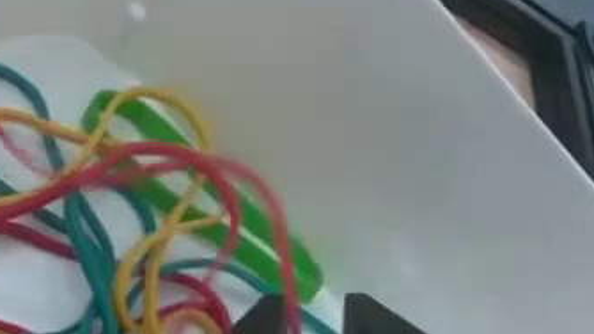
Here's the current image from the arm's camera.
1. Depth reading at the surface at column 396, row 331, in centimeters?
Around 8.7 centimeters
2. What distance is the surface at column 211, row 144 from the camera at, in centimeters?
Around 17.0 centimeters
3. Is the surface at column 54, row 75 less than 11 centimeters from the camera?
No
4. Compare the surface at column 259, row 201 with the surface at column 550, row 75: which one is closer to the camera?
The surface at column 259, row 201
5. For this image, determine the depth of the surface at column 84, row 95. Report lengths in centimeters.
Around 15.6 centimeters
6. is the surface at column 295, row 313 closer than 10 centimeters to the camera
No
